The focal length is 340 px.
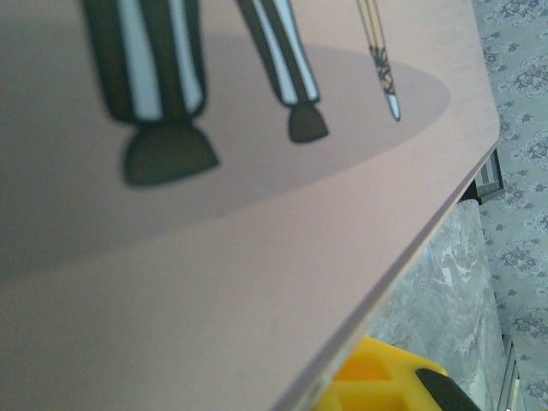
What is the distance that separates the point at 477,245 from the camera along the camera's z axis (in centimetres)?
47.3

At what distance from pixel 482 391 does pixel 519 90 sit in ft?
1.493

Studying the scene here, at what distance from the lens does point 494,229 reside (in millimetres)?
572

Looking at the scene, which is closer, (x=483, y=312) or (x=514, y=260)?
(x=483, y=312)

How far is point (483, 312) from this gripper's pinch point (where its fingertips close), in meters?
0.460

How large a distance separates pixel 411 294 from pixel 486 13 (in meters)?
0.539

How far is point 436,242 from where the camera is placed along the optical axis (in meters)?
0.333

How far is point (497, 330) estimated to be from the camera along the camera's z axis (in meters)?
0.502

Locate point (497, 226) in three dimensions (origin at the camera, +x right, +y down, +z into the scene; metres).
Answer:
(0.376, 0.035, 0.570)

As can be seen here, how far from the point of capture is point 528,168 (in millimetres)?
538

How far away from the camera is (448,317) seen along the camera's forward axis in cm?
32.9

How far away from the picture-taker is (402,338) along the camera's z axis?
24.1 centimetres

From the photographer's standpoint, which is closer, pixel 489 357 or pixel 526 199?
pixel 489 357

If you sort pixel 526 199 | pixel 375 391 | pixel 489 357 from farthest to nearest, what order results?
pixel 526 199, pixel 489 357, pixel 375 391

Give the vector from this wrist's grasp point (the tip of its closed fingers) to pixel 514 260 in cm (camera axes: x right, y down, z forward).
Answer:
(39.7, 5.7, 46.8)

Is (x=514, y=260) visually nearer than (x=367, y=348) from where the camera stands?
No

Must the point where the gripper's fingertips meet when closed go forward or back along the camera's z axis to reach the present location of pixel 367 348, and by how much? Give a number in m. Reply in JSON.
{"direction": "back", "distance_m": 0.023}

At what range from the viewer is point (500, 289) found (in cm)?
57.7

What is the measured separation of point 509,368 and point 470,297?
22.0 cm

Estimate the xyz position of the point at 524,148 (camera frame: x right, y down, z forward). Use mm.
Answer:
(400, -93, 539)

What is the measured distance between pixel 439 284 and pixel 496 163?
214 mm

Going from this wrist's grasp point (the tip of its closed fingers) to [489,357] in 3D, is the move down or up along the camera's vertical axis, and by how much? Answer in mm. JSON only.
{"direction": "down", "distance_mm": 165}

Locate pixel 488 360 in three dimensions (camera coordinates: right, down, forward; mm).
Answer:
(273, 201, 431)

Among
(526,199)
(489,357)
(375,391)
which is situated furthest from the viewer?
(526,199)

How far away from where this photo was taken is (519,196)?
54.8cm

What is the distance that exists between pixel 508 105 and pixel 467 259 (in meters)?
0.300

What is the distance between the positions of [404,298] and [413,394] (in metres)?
0.216
